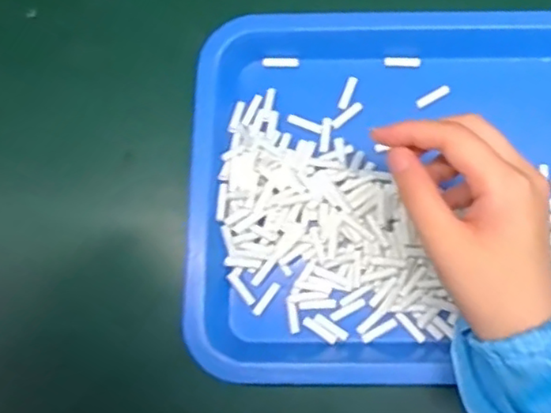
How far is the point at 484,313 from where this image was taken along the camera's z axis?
0.291 meters

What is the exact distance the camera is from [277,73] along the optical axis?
425mm

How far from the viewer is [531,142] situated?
39.2cm

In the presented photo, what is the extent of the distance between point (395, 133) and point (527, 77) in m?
0.150

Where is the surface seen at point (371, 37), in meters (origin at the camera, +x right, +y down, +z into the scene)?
(0.063, -0.112, 0.410)

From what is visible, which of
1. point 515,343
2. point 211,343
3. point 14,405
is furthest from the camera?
point 14,405

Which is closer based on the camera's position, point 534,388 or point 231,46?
point 534,388

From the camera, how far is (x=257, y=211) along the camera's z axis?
396 mm

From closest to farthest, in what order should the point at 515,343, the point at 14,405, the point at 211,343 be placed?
the point at 515,343 → the point at 211,343 → the point at 14,405

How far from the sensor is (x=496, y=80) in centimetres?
40.4

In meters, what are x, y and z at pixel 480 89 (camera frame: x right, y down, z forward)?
(0.135, -0.078, 0.403)

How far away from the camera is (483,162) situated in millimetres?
286

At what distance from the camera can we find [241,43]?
40.8 cm

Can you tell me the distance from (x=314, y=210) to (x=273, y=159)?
42 millimetres

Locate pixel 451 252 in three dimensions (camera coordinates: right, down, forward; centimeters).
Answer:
(8.4, 2.2, 29.4)

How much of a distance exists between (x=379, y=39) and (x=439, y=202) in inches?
6.21

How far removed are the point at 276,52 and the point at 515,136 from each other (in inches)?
6.57

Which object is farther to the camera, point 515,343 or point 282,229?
point 282,229

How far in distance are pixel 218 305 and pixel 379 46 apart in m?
0.196

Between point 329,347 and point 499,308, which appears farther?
point 329,347

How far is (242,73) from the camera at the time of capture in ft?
1.383

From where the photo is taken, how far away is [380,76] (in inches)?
16.24

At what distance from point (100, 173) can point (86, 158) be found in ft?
0.046
